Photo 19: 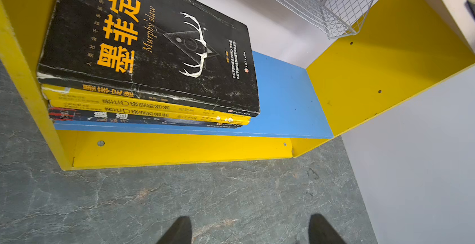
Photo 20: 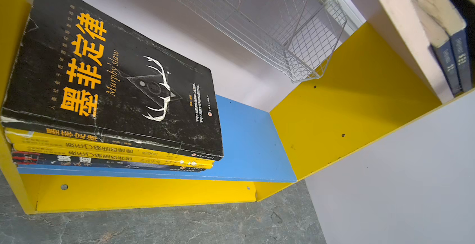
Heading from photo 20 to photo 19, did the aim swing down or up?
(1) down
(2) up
1
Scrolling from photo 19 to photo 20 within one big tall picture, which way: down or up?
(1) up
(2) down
1
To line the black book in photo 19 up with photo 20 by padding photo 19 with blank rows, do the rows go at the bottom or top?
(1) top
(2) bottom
1
